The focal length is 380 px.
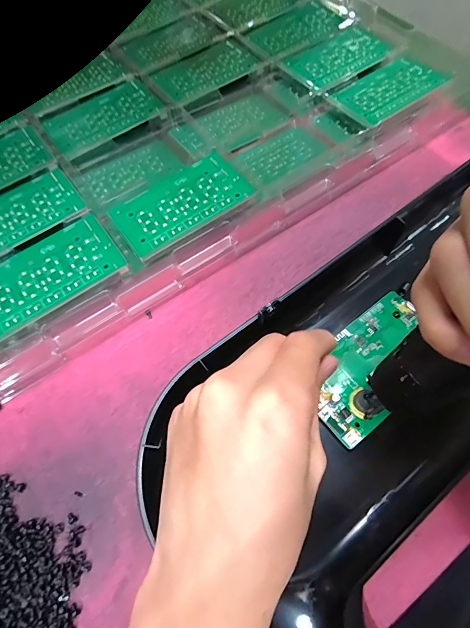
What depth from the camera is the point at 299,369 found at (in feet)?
0.511

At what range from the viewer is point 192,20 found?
0.435 metres

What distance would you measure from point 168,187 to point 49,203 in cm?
9.7

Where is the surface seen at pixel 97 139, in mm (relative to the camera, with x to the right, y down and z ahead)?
(-126, -160, 348)

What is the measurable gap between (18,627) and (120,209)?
26.9 cm

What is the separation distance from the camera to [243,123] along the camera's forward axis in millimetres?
370

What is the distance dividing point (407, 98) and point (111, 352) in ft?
1.142

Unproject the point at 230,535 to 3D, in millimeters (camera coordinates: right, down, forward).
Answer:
(-2, 81, 139)

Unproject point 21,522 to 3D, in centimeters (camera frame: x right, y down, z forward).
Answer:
(-12.6, 12.3, 22.4)

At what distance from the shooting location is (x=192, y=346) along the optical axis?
0.274 meters

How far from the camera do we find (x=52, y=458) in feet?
0.793

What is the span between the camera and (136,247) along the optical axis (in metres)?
0.286

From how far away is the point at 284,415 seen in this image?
5.40 inches

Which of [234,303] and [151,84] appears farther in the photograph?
[151,84]

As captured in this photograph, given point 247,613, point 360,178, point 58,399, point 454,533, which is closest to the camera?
point 247,613

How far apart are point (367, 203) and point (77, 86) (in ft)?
1.010

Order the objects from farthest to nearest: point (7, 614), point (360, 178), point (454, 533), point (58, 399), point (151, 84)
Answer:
1. point (151, 84)
2. point (360, 178)
3. point (58, 399)
4. point (454, 533)
5. point (7, 614)

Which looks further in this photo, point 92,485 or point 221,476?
point 92,485

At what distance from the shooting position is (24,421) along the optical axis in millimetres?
254

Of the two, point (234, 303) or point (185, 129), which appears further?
point (185, 129)

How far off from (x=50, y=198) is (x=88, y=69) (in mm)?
179

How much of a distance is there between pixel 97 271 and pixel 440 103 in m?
0.365

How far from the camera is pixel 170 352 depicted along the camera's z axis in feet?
0.896
